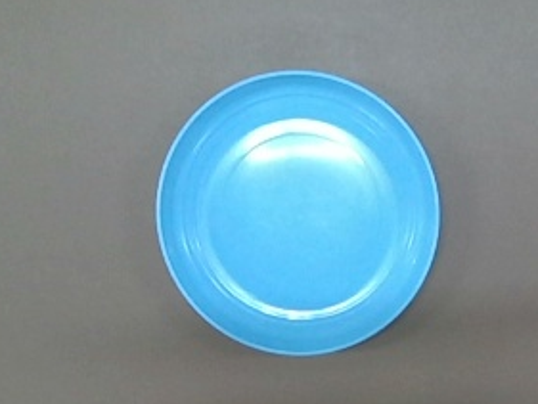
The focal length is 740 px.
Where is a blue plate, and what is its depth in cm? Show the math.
Pixel: (297, 203)
Edges: (197, 112), (398, 312)
Apparent size = √((398 − 197)² + (312 − 112)²) = 284 px
True size ≈ 19.6 cm
Distance from the camera = focal length × true size / apparent size = 740 × 19.6 / 284 = 51.1 cm
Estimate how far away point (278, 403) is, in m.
0.567
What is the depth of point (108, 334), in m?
0.559
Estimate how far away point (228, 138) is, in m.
0.522
